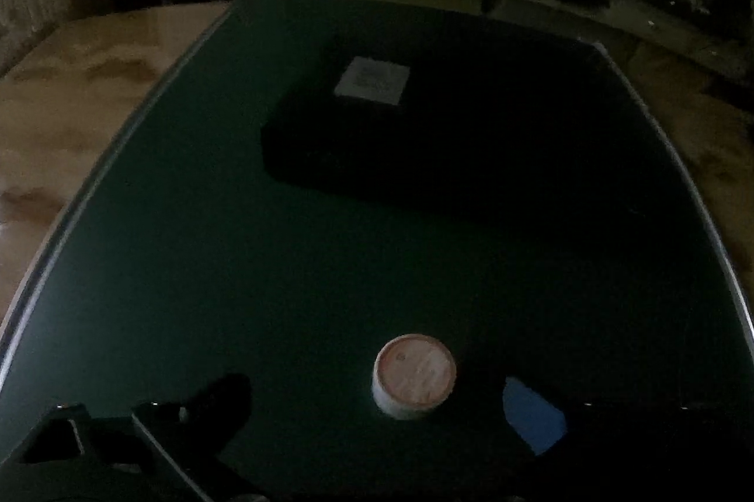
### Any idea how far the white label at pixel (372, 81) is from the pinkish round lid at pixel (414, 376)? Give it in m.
0.225 m.

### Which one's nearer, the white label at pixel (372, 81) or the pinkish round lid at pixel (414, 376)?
The pinkish round lid.

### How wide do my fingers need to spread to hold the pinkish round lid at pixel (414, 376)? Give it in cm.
4.1 cm.

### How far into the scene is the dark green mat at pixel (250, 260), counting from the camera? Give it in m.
0.267 m.

